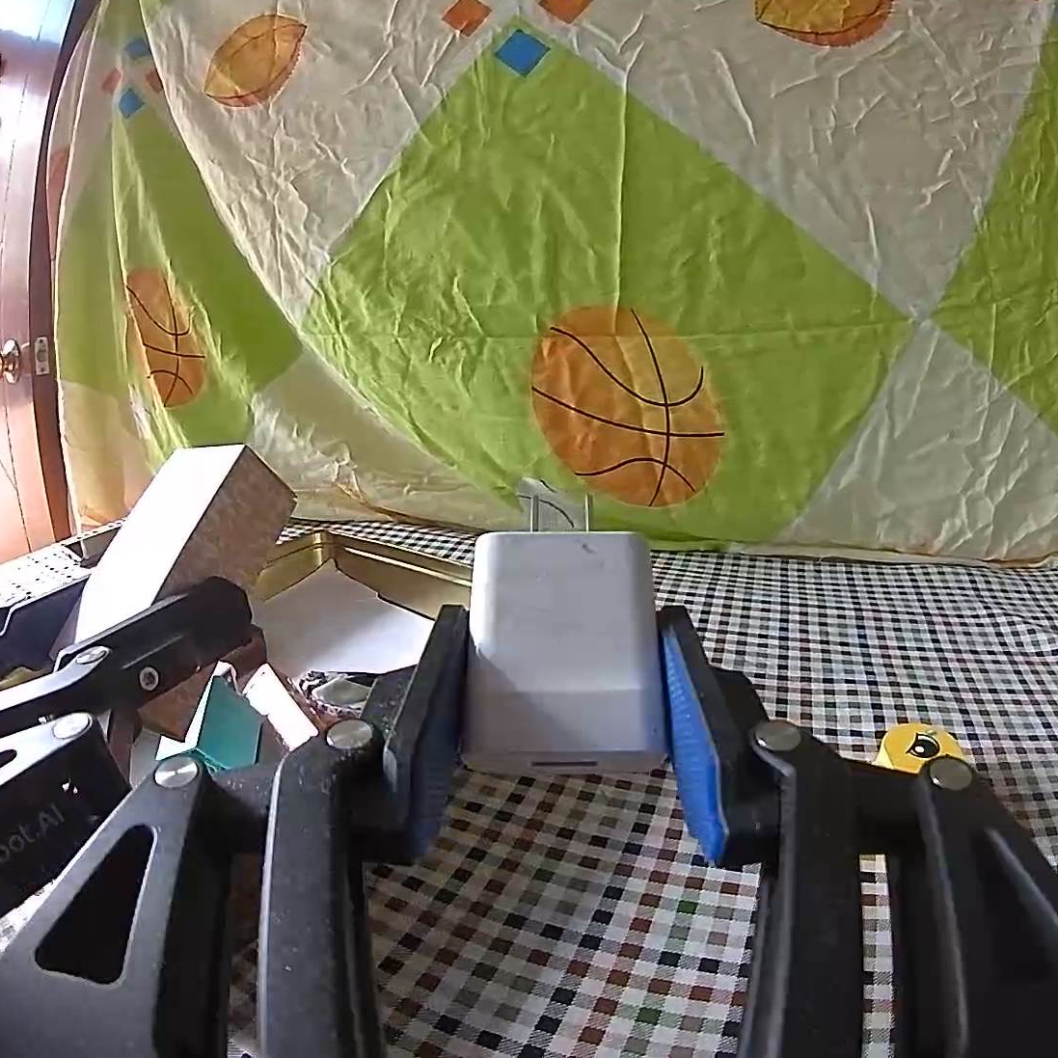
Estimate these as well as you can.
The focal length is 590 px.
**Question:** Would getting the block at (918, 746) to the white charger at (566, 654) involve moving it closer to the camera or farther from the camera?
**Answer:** closer

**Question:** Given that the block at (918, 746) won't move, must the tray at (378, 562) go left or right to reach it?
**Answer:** right

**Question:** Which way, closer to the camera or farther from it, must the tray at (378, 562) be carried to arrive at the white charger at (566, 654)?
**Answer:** closer

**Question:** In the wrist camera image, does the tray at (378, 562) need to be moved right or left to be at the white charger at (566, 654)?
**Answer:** right

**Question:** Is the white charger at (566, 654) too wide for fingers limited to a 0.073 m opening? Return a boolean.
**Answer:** False

